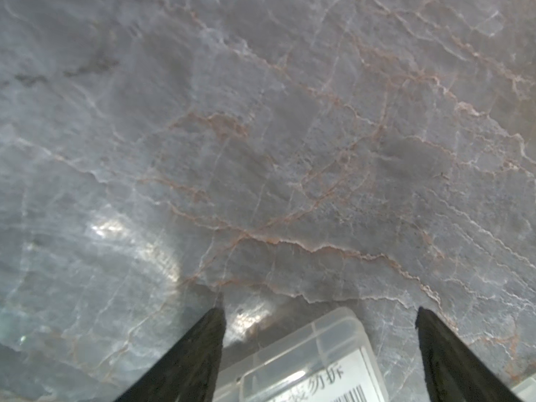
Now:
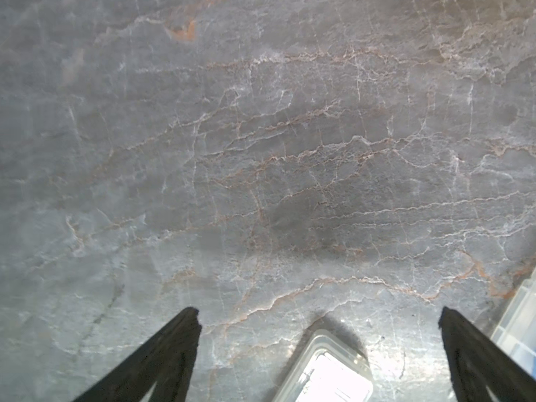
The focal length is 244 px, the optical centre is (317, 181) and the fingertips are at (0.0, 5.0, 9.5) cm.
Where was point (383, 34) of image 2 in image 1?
out of view
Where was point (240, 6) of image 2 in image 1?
out of view
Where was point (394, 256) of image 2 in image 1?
[464, 284]
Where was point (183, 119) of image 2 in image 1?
out of view
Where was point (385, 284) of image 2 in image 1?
[438, 306]
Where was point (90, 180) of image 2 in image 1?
out of view
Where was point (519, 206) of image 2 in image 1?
out of view
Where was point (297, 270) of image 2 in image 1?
[370, 230]
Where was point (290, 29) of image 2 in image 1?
out of view
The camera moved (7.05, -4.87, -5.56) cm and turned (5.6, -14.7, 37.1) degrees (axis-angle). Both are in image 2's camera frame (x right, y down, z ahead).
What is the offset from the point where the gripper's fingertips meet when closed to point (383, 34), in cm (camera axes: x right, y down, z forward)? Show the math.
Same point in image 1: out of view, so can't triangulate
Estimated depth ≈ 15.5 cm
Right of the camera ≈ 4.2 cm
Down from the camera ≈ -8.8 cm
From the fingertips = (right, down, depth) - fingertips = (4.2, -8.8, 15.5) - (0.0, 5.0, 9.5) = (4.2, -13.8, 6.0) cm
Is that point where the fingertips would close? no
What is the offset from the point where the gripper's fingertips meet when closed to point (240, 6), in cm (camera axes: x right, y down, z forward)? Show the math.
Same point in image 1: out of view, so can't triangulate
Estimated depth ≈ 15.6 cm
Right of the camera ≈ -5.0 cm
Down from the camera ≈ -10.5 cm
From the fingertips = (right, down, depth) - fingertips = (-5.0, -10.5, 15.6) - (0.0, 5.0, 9.5) = (-5.0, -15.5, 6.1) cm
Is that point where the fingertips would close? no
